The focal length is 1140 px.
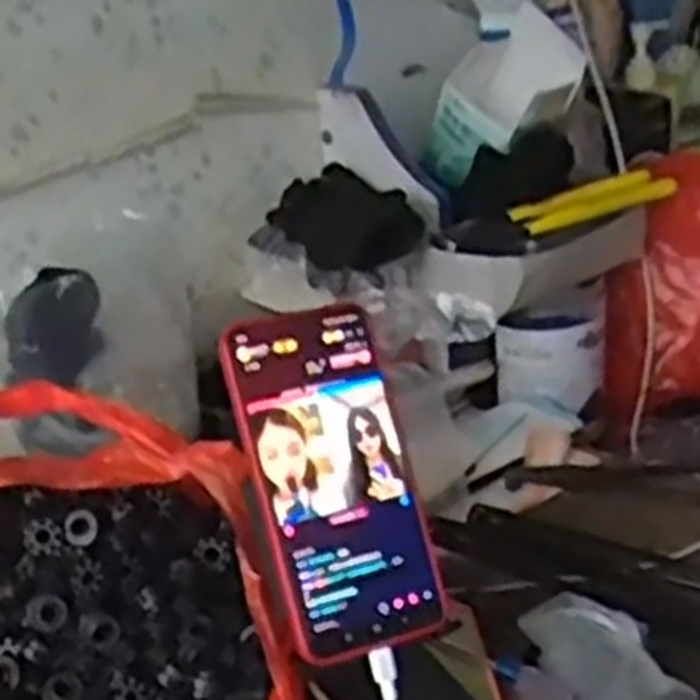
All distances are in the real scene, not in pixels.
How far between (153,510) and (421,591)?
153 mm

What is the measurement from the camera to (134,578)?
0.558 metres

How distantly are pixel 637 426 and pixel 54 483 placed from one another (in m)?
0.576

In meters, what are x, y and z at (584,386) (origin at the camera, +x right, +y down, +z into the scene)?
(0.195, 0.031, 0.946)

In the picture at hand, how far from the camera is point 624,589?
69.5 cm

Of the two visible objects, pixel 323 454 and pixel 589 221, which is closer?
pixel 323 454

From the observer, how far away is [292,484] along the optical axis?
0.524m

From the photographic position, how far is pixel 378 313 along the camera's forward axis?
0.896 m

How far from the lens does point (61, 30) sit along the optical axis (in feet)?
2.630

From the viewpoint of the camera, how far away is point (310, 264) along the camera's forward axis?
0.908 m

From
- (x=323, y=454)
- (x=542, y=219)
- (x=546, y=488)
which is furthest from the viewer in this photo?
(x=542, y=219)

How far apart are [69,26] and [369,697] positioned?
1.681 feet

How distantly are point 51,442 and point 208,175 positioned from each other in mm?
267

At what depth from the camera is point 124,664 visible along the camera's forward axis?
1.735 feet

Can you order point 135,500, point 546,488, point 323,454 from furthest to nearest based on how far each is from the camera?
point 546,488, point 135,500, point 323,454

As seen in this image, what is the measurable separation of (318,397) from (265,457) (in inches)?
1.54

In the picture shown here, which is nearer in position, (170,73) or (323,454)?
(323,454)

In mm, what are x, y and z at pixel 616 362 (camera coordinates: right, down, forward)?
(235, 12, 1008)

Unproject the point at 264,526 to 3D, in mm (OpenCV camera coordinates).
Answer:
(-40, 82, 526)

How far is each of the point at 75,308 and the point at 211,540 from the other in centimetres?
19.5

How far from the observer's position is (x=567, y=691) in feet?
1.810

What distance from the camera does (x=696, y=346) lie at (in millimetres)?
980

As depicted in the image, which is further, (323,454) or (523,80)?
(523,80)
